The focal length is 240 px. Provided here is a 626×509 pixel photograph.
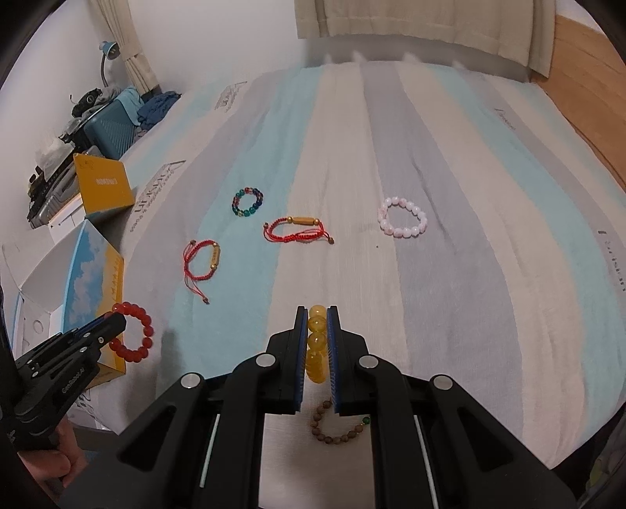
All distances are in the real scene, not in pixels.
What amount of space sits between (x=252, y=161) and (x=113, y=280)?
0.358 meters

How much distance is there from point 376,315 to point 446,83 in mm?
915

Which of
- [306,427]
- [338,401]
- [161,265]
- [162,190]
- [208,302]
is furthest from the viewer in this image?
[162,190]

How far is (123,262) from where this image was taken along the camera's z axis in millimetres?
341

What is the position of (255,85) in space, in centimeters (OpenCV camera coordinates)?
(-26.4, -69.0, 78.0)

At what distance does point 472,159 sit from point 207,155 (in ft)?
1.997

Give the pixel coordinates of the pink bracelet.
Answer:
(403,222)

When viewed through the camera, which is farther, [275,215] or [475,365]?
[275,215]

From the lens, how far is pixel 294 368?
7.4 centimetres

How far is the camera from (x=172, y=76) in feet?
2.737

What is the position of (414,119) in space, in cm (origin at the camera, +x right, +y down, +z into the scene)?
(24.0, -34.4, 50.6)

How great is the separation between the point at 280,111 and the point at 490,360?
0.740 meters

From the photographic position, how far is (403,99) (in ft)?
1.915

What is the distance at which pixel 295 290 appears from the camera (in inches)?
10.74

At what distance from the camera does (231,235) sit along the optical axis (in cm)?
33.7

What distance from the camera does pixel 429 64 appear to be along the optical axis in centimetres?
75.0

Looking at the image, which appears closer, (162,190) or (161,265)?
(161,265)

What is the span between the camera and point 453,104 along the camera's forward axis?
0.556 m
